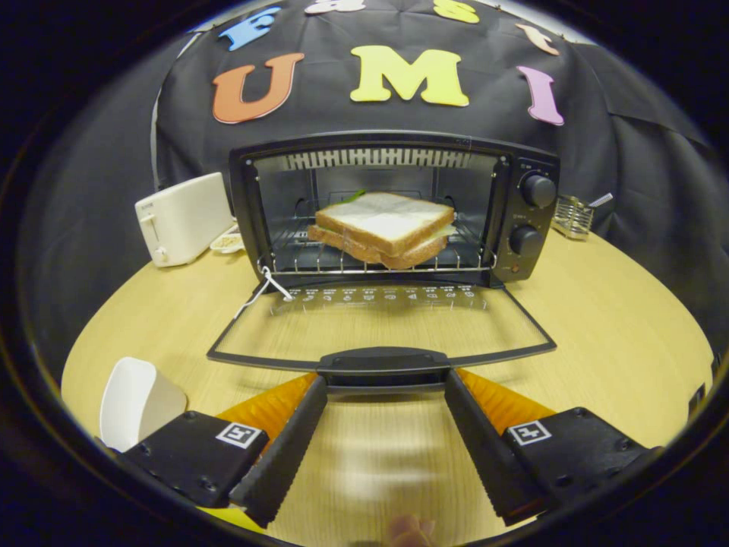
Compared with the white toaster located at (181, 218), is the small dish located at (228, 244) farther from the camera?
Answer:
Yes
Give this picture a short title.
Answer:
Gripper facing an open oven
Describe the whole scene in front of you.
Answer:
Your two gripper fingers reach over a light wood table toward a black countertop appliance with its glass door folded down and food inside. Other kitchen items sit around it on the table. Behind it hangs a dark cloth backdrop decorated with colorful letters.
What's the camera's distance to the spot at pixel (507, 346), in centimetres? Round it.
Answer:
19 centimeters
How far back is the black toaster oven located at (396, 208) relative to the spot at pixel (485, 347), as seen by the camera, in centimetres? Round it.
Answer:
5 centimeters
Let me check the distance from the small dish located at (228, 244) to the white toaster located at (181, 218). Report lengths in centimetres. Round it.
Answer:
11 centimeters
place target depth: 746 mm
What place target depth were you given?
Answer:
746 mm
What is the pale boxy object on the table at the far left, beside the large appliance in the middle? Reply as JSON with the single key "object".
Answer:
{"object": "white toaster"}
